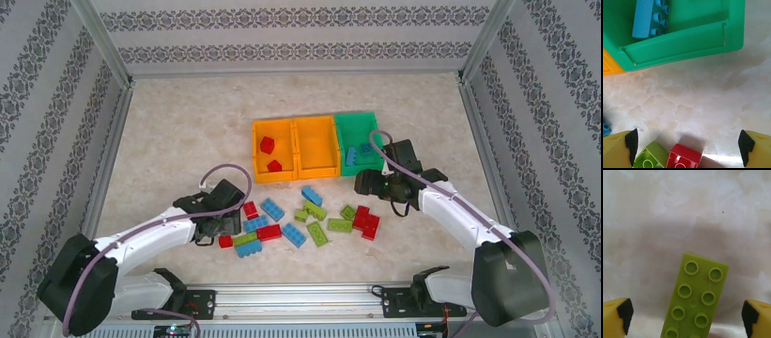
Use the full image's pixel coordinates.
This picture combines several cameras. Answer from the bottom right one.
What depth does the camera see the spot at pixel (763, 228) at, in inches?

Close to 4.2 in.

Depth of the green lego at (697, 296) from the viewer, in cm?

I'd say 8.7 cm.

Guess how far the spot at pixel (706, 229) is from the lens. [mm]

Its depth is about 109 mm.

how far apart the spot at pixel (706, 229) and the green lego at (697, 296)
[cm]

5.1 cm

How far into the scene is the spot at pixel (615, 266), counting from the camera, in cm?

About 11.6 cm from the camera.

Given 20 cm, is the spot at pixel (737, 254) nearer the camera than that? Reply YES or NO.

YES

